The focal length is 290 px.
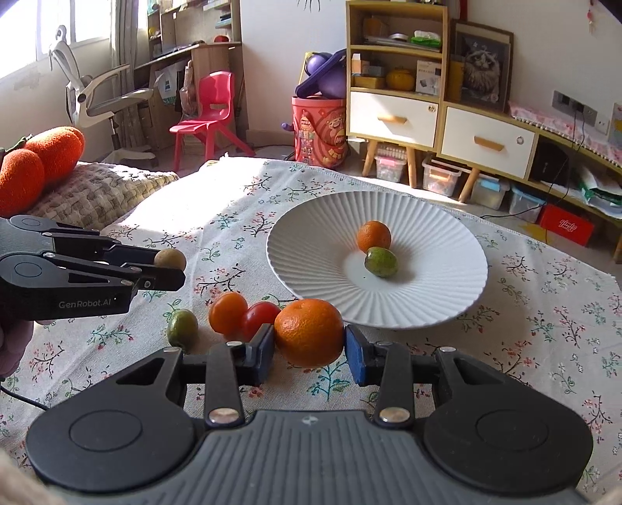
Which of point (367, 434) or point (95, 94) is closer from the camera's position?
point (367, 434)

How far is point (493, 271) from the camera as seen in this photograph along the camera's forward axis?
29.6 cm

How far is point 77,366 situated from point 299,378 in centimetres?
21.1

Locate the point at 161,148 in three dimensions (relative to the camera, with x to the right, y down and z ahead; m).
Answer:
(-1.060, -0.833, 1.776)

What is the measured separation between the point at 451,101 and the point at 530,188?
48.7 centimetres

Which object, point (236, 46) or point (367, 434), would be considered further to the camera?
point (236, 46)

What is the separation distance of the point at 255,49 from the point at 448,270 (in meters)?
1.734

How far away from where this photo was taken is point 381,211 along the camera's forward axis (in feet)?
1.107

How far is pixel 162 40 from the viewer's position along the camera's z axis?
153.3cm

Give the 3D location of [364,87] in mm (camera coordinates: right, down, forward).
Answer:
(228, -719, 1010)

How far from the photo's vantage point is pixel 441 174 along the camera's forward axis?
3.594 feet

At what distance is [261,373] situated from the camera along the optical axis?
98 millimetres

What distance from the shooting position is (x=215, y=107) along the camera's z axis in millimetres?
1391

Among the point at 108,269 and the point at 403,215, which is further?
the point at 403,215

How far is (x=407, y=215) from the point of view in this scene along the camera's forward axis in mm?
327

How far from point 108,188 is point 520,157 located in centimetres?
126.1

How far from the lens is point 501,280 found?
0.930 feet

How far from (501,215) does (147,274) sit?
1284 millimetres

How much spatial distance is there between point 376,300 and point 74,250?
0.820 ft

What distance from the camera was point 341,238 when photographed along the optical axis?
0.319 meters

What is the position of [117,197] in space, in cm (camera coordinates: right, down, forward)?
(-33.0, -11.5, 41.2)

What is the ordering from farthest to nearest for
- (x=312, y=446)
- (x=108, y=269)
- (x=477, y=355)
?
(x=477, y=355)
(x=108, y=269)
(x=312, y=446)

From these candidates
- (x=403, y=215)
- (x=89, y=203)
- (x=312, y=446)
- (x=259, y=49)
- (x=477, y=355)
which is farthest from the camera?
(x=259, y=49)
